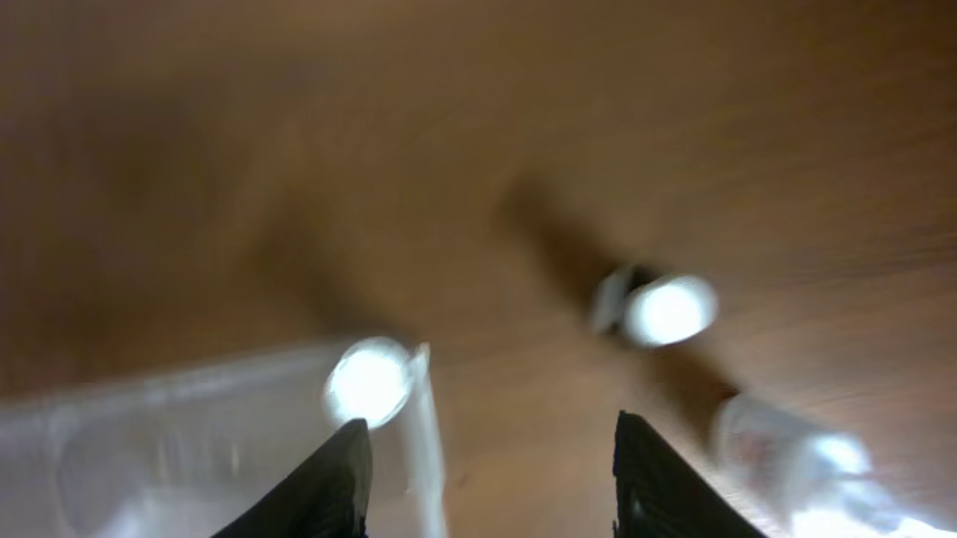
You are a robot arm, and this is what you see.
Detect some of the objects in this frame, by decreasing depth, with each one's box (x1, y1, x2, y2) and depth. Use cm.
1. clear plastic bottle: [713, 395, 957, 538]; 23.8 cm
2. round white cap: [624, 275, 716, 347]; 23.2 cm
3. round white cap: [324, 338, 413, 429]; 21.0 cm

